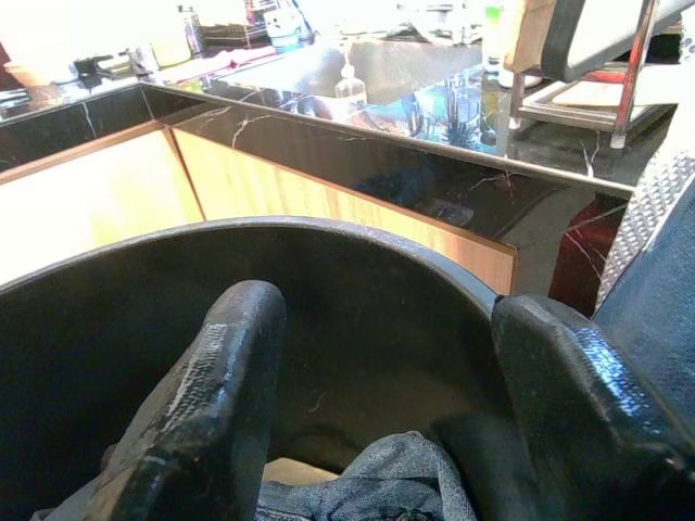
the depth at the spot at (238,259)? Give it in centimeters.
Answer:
22.3 cm
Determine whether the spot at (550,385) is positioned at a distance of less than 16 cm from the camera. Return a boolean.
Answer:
true
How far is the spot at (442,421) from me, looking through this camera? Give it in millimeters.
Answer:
218 mm
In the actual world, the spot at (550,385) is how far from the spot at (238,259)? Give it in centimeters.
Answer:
17.5 cm
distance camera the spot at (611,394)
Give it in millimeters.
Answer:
62 mm
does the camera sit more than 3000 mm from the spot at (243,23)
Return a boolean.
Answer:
false
